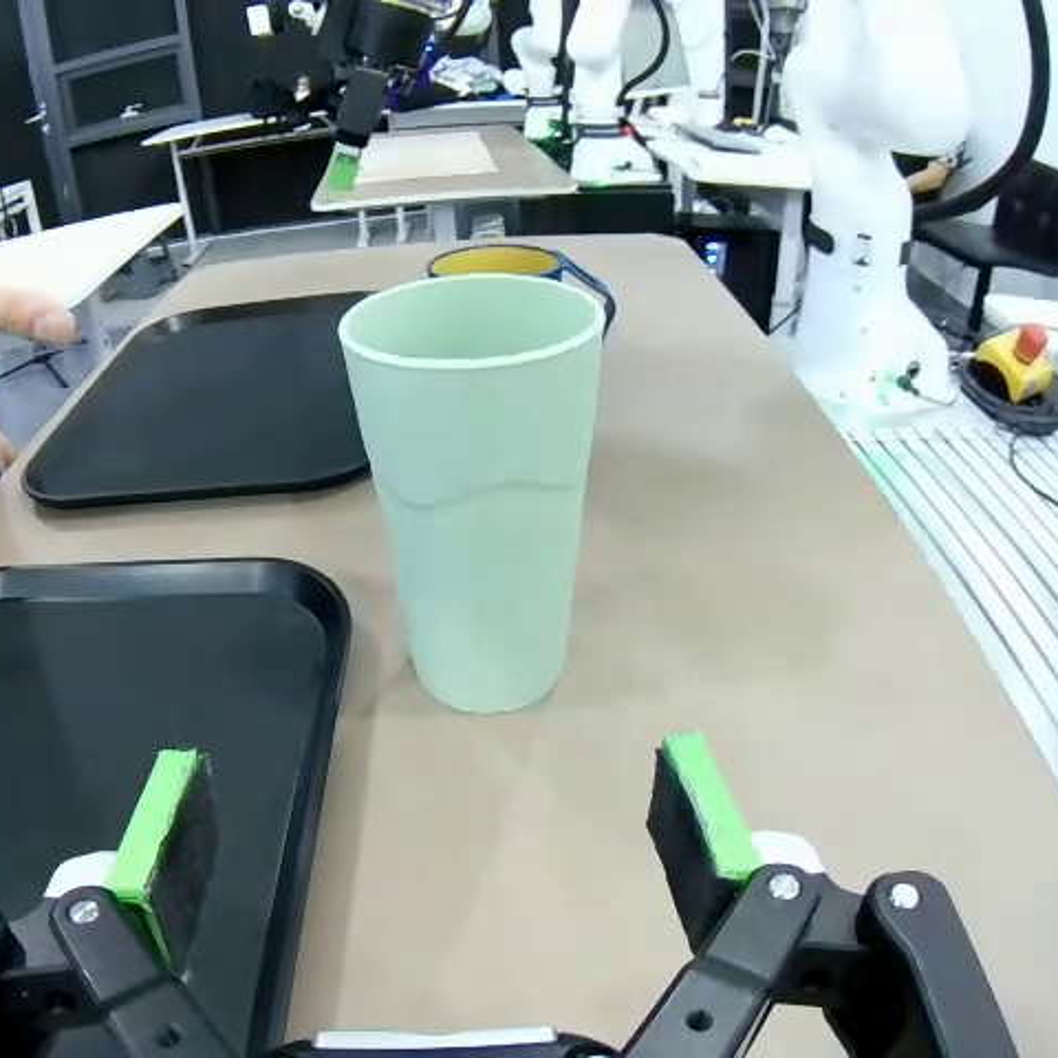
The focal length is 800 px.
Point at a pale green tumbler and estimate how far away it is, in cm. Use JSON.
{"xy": [474, 369], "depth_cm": 22.1}
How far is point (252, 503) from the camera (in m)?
0.463
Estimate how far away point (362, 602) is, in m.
0.380
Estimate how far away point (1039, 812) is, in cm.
23.9
